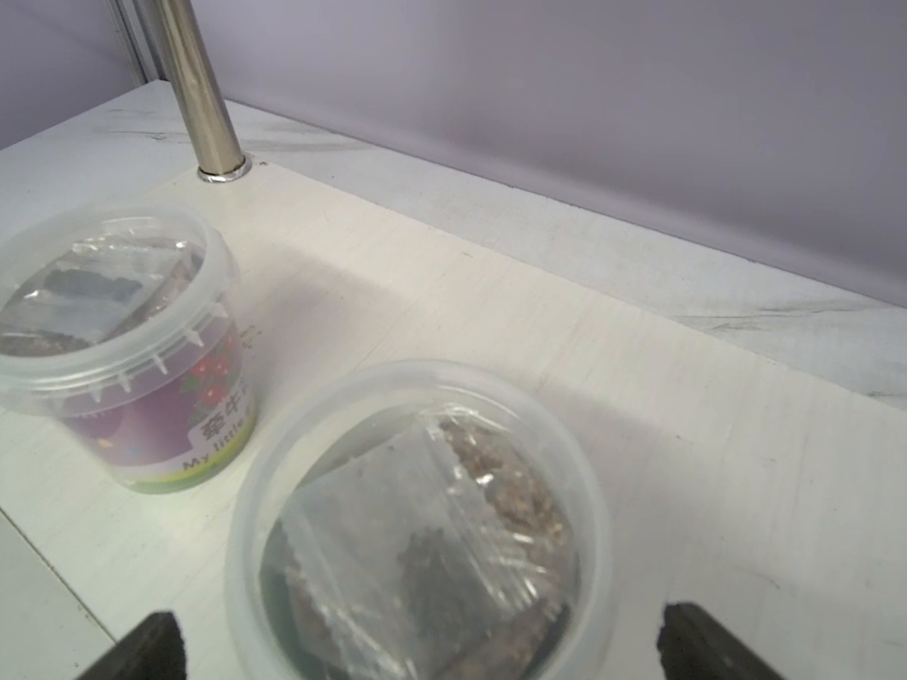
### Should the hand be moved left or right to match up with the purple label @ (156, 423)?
Left

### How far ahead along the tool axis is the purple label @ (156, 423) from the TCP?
5.4 cm

